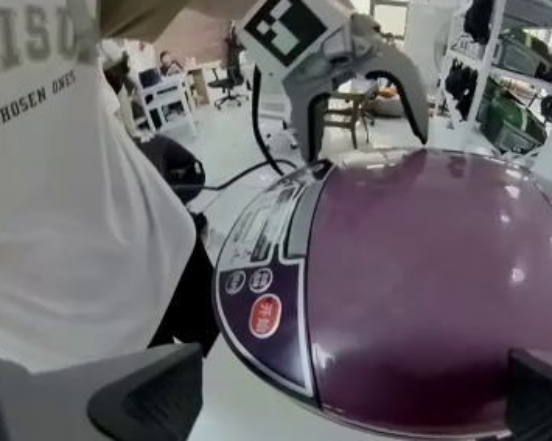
what depth is pixel x=280, y=334 at
Tell me briefly. 11.6 centimetres.
What's the range from the camera to pixel x=310, y=362? Answer in a sentence. The camera is 10.0 centimetres from pixel x=310, y=362.
which is deeper pixel x=308, y=281 or pixel x=475, y=376
Tell me briefly. Probably pixel x=308, y=281.
